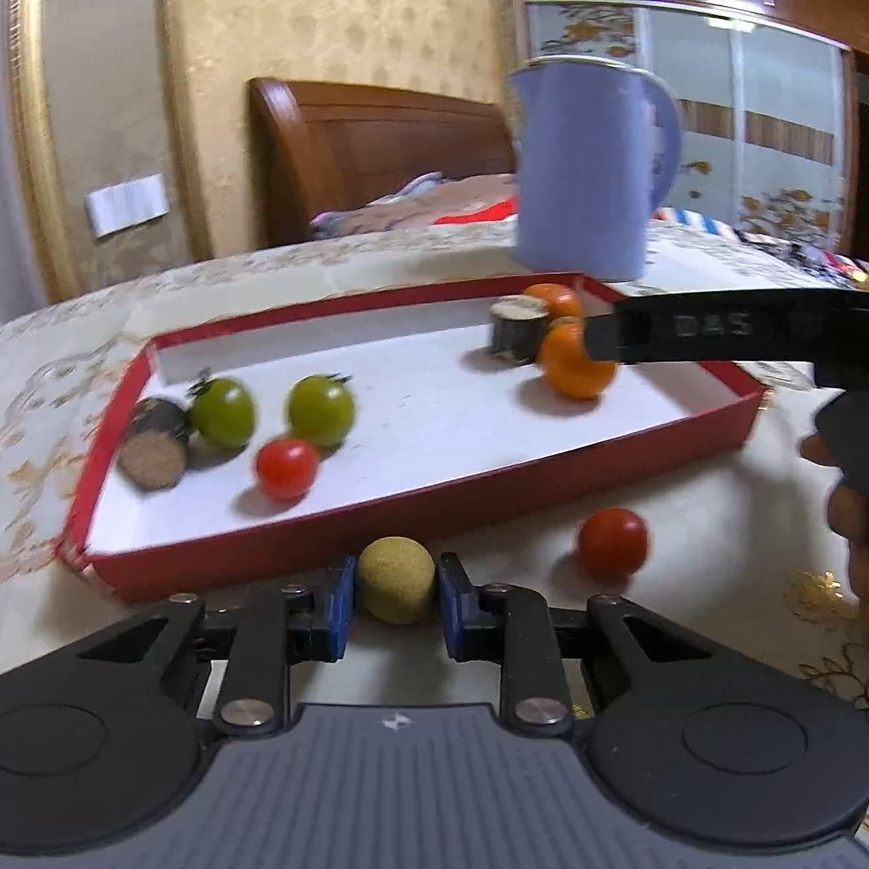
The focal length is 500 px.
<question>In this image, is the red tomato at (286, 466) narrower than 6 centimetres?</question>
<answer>Yes.</answer>
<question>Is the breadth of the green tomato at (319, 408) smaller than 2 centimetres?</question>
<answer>No.</answer>
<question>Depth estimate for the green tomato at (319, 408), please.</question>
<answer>22.6 centimetres.</answer>
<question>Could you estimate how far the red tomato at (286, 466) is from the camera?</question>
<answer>20.2 centimetres.</answer>
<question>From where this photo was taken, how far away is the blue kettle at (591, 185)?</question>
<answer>41.1 centimetres.</answer>
